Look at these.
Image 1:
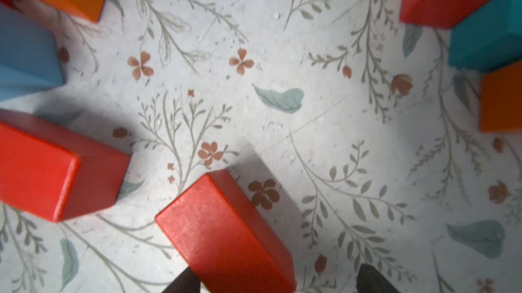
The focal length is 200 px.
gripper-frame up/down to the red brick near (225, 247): Up: 22 millimeters.
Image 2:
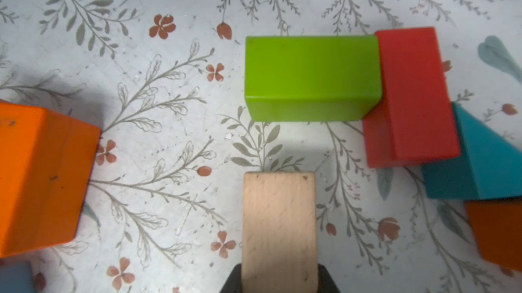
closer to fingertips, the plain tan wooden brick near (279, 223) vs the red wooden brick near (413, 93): The plain tan wooden brick.
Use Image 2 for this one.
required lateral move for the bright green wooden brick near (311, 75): Right.
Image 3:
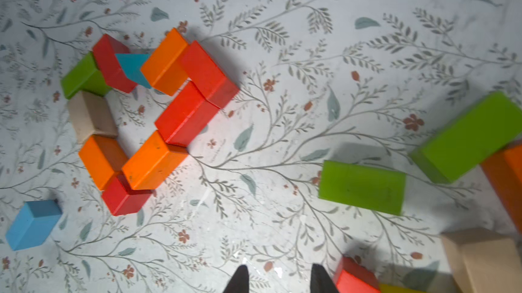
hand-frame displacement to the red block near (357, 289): Right: 55 millimeters, down: 61 millimeters, forward: 34 millimeters.
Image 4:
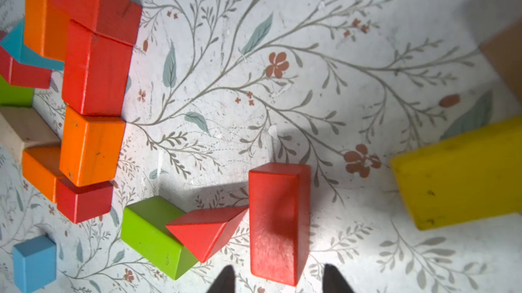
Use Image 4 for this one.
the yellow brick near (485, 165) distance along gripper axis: 9 millimeters.
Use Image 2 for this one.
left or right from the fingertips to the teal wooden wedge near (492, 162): Right.
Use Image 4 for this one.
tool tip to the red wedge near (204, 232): 64 millimeters.
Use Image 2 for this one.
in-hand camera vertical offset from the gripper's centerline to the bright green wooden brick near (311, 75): Up: 80 millimeters.
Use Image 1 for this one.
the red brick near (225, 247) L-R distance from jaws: Left: 23 millimeters.
